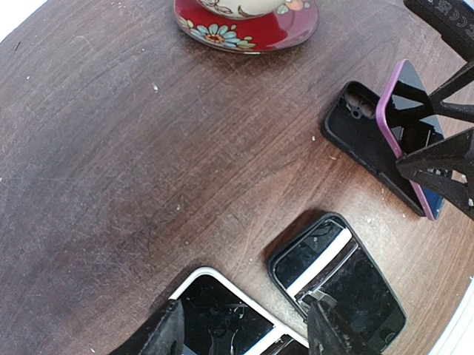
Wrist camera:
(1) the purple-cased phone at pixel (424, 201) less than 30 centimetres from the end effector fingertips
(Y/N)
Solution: Y.
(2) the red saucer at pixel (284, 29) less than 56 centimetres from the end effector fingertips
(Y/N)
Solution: Y.
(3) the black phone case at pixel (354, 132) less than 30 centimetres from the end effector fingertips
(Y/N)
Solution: Y.
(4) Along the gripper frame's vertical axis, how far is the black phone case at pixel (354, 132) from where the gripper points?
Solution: 4.3 centimetres up.
